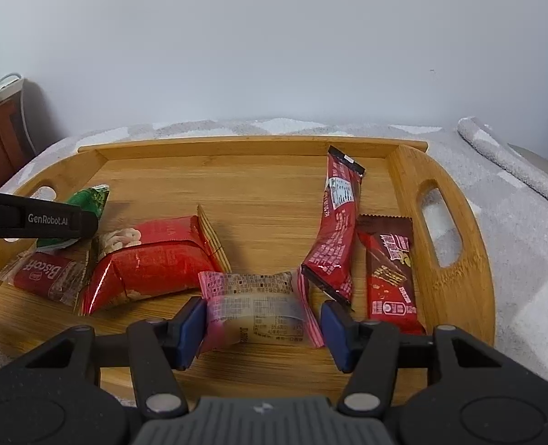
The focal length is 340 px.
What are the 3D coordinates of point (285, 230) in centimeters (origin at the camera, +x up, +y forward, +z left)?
(-0.6, 23.7, -0.8)

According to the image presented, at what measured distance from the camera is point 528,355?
0.481 ft

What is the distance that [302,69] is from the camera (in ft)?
1.48

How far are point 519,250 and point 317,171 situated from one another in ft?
0.62

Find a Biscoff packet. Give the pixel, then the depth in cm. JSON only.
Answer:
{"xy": [45, 275], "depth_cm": 19.9}

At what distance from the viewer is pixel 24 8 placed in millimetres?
397

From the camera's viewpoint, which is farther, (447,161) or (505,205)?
(447,161)

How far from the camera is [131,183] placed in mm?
306

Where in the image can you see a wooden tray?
(446, 261)

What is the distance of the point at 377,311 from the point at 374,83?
15.43 inches

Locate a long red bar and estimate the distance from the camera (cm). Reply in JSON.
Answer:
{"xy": [334, 229], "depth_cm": 20.7}

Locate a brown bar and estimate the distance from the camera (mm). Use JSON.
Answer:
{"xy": [389, 270], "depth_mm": 179}

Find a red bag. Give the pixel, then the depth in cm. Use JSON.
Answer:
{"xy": [152, 266], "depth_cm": 17.5}

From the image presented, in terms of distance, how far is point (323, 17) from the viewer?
1.311 ft

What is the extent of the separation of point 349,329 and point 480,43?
1.601 ft

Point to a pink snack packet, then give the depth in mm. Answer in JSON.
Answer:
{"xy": [255, 304], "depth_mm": 139}

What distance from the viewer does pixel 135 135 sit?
1.513 feet

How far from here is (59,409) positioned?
1.84 inches

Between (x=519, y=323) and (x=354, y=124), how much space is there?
360 millimetres

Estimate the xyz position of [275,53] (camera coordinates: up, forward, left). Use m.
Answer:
(0.241, 0.442, -0.003)

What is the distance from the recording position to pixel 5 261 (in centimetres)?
21.4

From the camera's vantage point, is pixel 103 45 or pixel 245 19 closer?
pixel 245 19

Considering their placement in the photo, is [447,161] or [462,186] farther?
[447,161]
